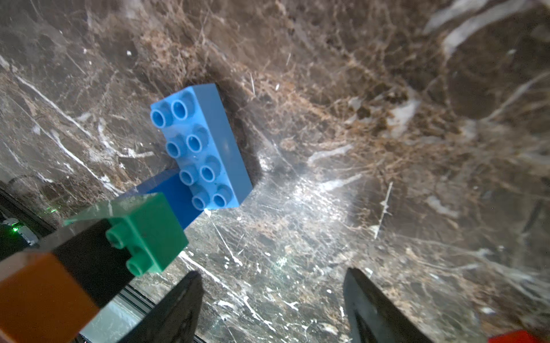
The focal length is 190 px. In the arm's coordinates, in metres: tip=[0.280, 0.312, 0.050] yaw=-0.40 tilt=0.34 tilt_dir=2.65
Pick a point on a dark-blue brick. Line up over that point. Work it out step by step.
Dark-blue brick: pixel (171, 193)
Going straight down, the gripper lands at: (295, 226)
Offset right in the picture ≈ -0.071 m
Offset up in the picture ≈ 0.026 m
Picture right, in the arm's axes = (cos(yaw), sin(yaw)) = (cos(-0.40), sin(-0.40)) = (0.921, -0.389)
Picture up, in the arm's axes = (-sin(yaw), cos(yaw)) = (0.389, 0.921)
Move = offset right × picture right + offset up × picture up = -0.071 × (0.921, -0.389) + 0.026 × (0.389, 0.921) = (-0.055, 0.052) m
New position = tip + move = (0.280, 0.312) + (-0.055, 0.052) = (0.225, 0.364) m
Length of the move = √((-0.055)² + 0.052²) = 0.076 m
Lined up before the move (within 0.02 m)? 0.076 ≥ 0.02, so no
